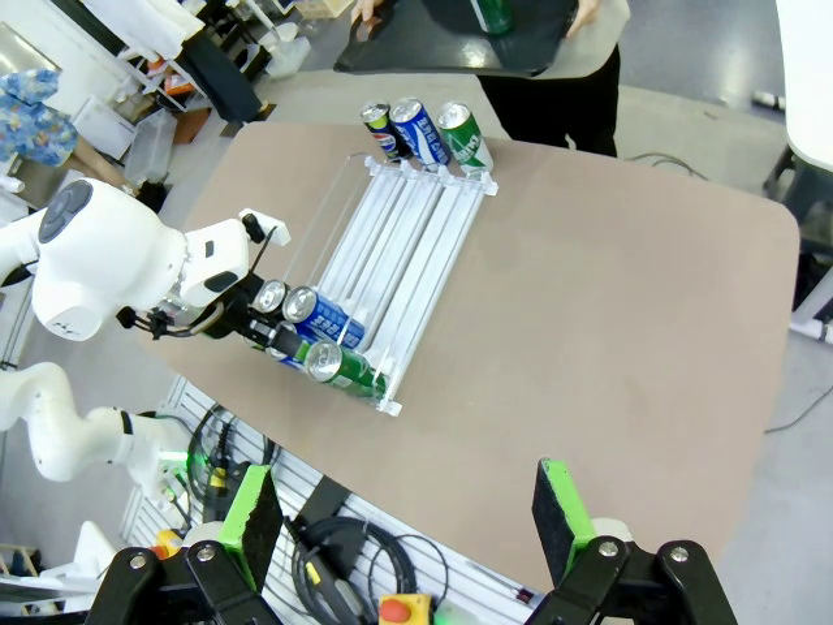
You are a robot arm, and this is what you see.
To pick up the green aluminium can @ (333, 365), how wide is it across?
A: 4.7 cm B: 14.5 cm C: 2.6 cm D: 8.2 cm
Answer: A
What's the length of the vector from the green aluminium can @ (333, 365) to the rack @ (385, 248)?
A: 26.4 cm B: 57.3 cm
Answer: A
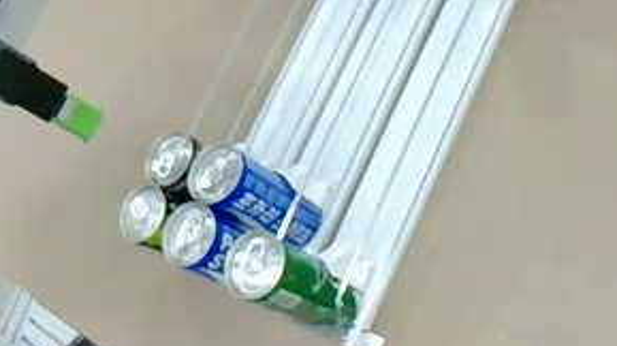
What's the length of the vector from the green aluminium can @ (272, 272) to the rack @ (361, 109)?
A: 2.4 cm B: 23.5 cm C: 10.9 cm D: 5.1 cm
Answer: B
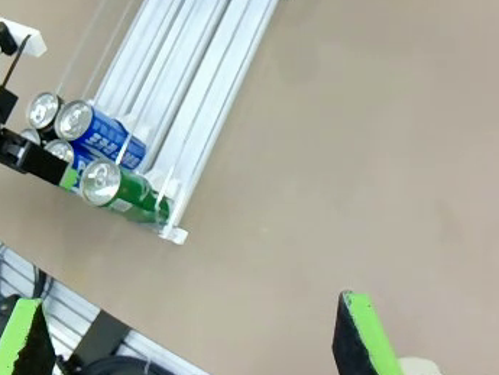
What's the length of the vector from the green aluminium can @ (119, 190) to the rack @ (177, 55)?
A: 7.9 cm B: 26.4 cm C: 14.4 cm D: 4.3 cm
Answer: B
